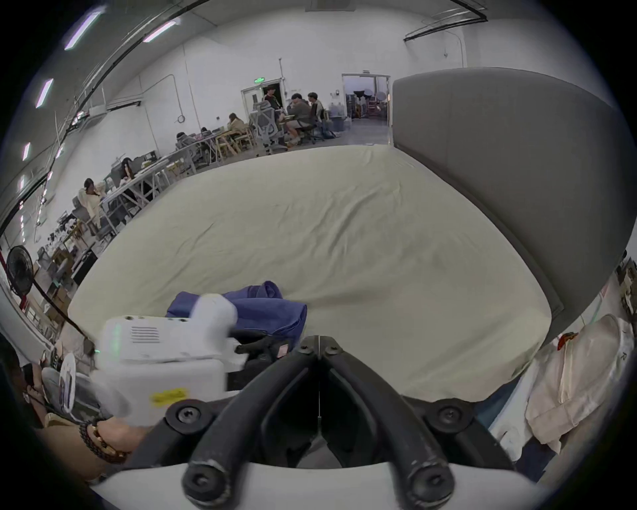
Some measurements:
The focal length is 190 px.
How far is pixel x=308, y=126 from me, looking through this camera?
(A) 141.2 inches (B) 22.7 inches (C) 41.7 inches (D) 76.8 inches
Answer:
(A)
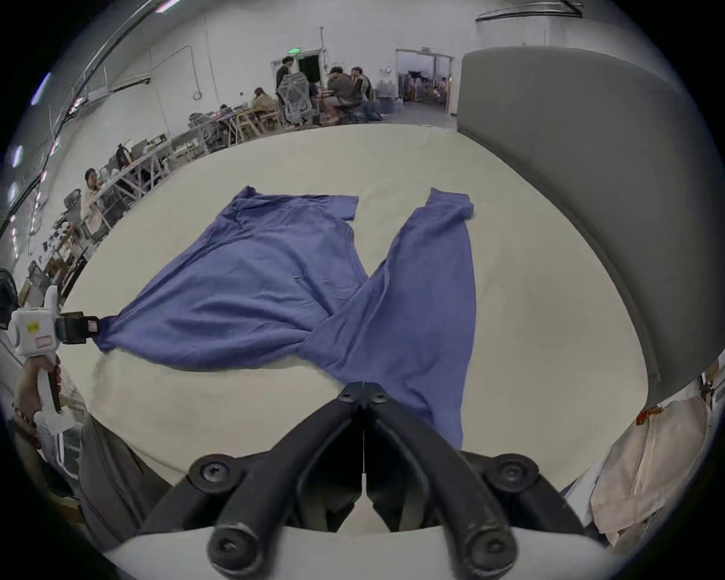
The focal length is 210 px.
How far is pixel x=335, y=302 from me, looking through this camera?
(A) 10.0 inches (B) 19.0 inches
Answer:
(A)
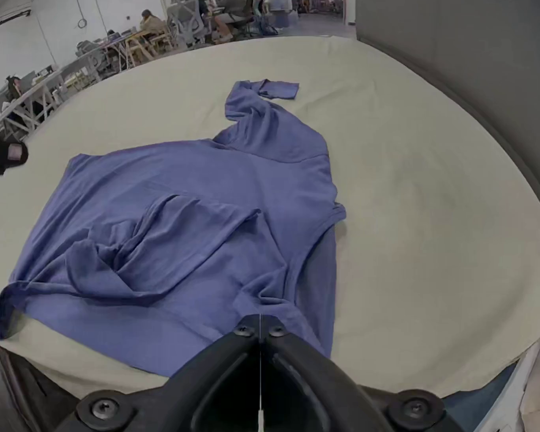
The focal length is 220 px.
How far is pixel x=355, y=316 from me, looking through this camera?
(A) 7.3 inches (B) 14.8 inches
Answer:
(A)
